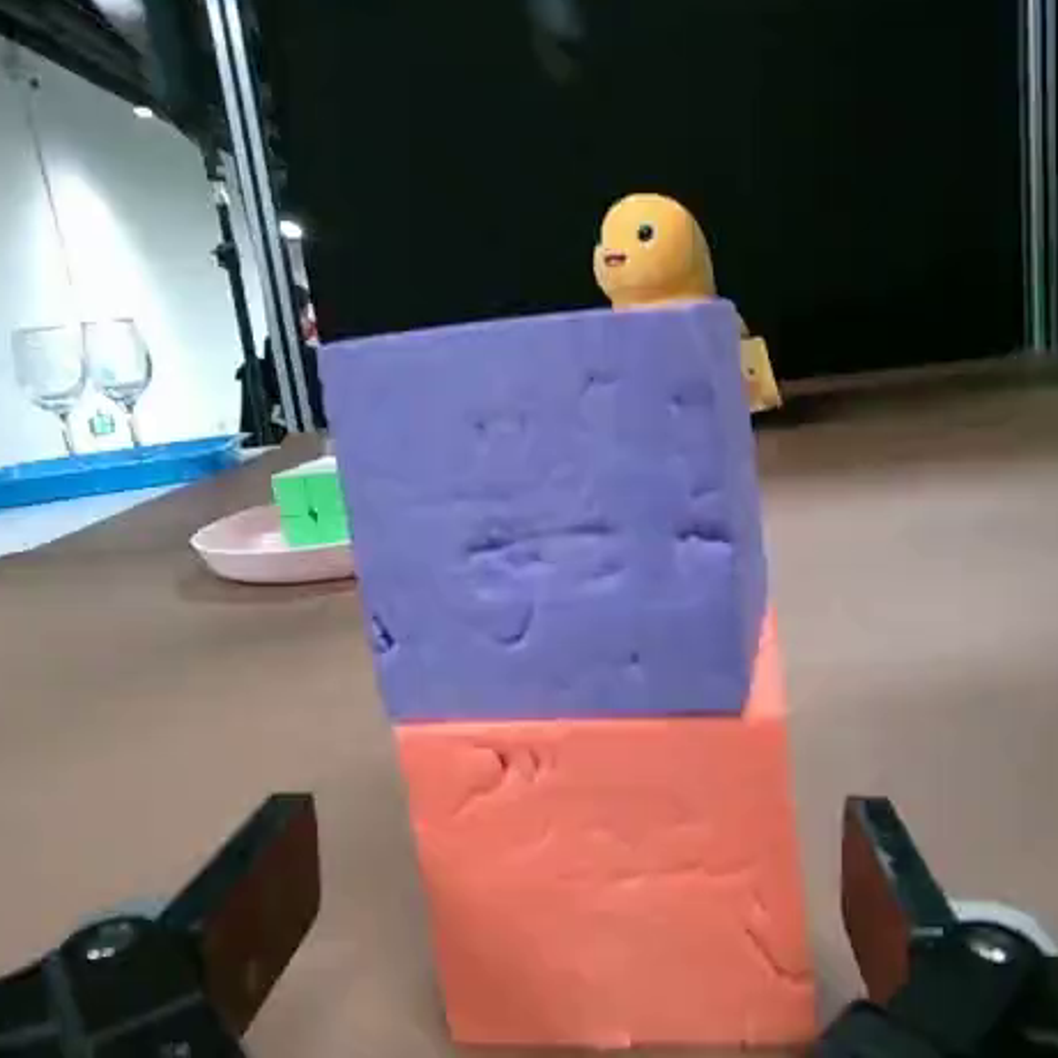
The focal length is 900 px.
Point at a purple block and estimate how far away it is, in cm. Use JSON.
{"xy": [550, 518], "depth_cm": 13.1}
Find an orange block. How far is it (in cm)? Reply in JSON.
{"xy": [596, 907], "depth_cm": 14.5}
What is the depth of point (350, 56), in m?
1.27
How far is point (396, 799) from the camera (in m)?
0.24
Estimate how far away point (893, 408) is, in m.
0.92
